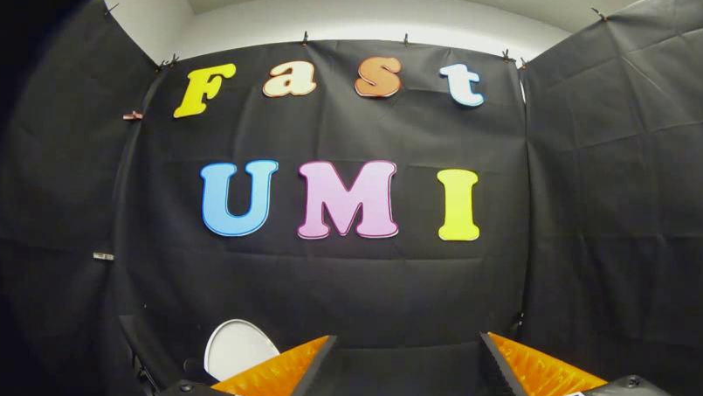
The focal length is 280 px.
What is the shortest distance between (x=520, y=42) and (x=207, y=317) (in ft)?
8.181

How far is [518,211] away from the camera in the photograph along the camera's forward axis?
1.000 m

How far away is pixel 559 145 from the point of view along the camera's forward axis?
33.24 inches

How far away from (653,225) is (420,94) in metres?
1.068

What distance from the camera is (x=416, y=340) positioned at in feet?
3.088

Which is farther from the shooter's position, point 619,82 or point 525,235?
point 525,235

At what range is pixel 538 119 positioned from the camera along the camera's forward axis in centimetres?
96.4

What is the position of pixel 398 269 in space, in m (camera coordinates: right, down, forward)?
(0.167, 0.302, 0.994)

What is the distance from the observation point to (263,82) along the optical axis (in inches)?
45.63

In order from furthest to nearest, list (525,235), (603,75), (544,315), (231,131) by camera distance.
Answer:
(231,131)
(525,235)
(544,315)
(603,75)

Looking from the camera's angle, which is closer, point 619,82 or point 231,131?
point 619,82

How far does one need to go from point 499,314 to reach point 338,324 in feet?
2.145

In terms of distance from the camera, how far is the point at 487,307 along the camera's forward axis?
0.946 meters

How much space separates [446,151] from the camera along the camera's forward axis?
3.524ft

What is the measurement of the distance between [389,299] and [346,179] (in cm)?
54.0

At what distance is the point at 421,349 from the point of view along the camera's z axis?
934mm

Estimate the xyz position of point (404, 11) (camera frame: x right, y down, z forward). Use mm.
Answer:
(240, -1362, 1376)
